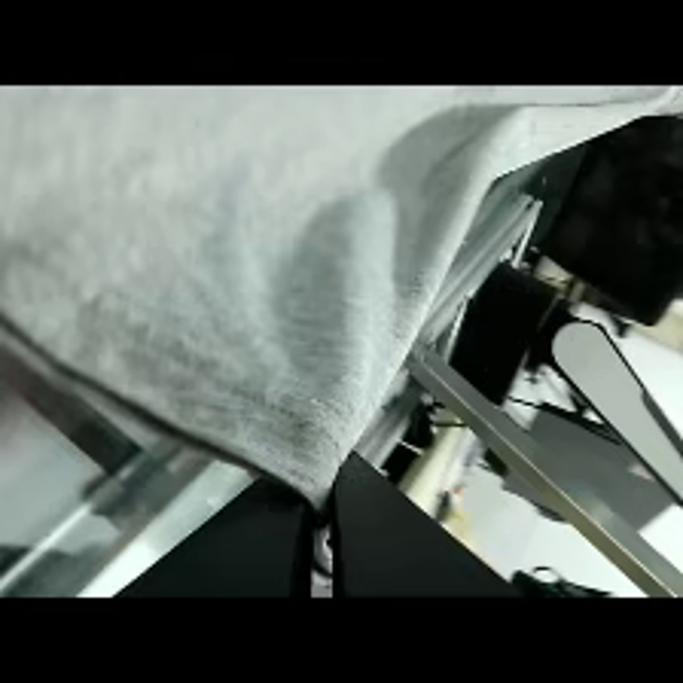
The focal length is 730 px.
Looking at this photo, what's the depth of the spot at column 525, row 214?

I'd say 32.9 inches.

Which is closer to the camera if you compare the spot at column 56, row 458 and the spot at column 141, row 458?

the spot at column 56, row 458

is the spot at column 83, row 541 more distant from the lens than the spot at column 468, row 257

no

